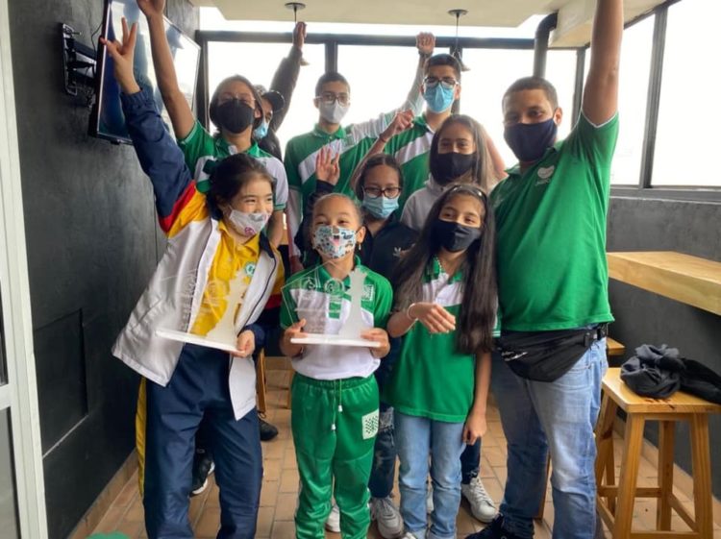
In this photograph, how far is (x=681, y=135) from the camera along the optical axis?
2855mm

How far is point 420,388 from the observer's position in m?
1.67

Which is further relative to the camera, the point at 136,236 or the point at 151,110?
the point at 136,236

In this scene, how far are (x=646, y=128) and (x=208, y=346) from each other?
9.13 ft

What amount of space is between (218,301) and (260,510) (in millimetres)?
1087

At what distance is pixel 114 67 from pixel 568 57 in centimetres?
342

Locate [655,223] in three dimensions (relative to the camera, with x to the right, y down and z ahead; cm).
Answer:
(149, -23, 271)

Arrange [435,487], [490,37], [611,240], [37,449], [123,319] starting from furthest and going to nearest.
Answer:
[490,37] > [611,240] > [123,319] > [435,487] > [37,449]

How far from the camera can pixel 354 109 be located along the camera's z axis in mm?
3629

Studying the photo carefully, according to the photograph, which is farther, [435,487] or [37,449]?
[435,487]

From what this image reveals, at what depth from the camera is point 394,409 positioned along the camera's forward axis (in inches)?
68.4

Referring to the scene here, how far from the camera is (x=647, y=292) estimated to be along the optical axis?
2.73 metres

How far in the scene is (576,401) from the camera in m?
1.56

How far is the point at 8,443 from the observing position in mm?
1256

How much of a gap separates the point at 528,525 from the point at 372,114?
8.82ft

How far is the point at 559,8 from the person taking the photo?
3330 millimetres

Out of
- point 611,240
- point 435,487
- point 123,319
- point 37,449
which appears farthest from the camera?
point 611,240

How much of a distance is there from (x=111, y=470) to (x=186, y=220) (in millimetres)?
1291

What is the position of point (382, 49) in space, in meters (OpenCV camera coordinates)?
(0.15, -1.54, 3.75)

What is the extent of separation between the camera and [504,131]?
1.66m

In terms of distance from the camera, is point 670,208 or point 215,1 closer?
point 670,208

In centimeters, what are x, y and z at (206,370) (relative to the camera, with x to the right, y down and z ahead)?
(-47, 31, 163)

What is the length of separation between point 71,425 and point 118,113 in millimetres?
1152
